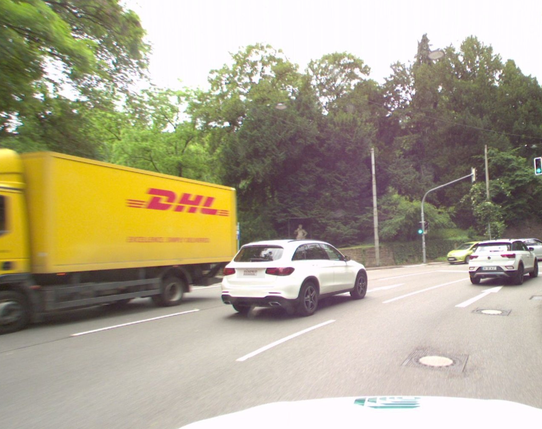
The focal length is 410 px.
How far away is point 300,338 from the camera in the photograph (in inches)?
267

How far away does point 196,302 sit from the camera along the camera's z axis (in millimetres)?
12074

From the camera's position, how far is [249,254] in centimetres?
847

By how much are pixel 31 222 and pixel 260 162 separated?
84.5 ft

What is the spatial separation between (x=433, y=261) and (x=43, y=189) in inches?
1055

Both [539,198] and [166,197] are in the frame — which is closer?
[166,197]

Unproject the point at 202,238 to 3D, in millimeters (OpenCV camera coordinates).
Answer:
(-1709, 677, 12179)

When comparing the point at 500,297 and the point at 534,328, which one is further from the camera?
the point at 500,297

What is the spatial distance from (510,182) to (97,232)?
3315 centimetres

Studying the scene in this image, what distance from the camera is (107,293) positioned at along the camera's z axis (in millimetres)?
9939

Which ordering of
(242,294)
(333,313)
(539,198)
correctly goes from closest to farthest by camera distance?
(242,294) → (333,313) → (539,198)

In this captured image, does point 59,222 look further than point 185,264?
No

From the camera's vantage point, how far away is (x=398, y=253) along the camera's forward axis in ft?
102

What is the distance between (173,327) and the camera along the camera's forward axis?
818 cm

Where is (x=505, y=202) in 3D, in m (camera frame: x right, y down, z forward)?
(20.52, -1.22, 32.51)

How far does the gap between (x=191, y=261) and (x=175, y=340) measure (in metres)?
4.82

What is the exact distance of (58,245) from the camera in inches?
374

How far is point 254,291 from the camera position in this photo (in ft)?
26.6

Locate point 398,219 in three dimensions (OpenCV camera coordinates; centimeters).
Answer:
(989, 31, 3050)

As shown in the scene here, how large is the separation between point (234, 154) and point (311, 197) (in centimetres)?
700

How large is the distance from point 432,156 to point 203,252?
31.9m

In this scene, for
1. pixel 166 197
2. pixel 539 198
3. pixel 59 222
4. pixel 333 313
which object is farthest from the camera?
pixel 539 198

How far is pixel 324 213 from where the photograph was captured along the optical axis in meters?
34.6
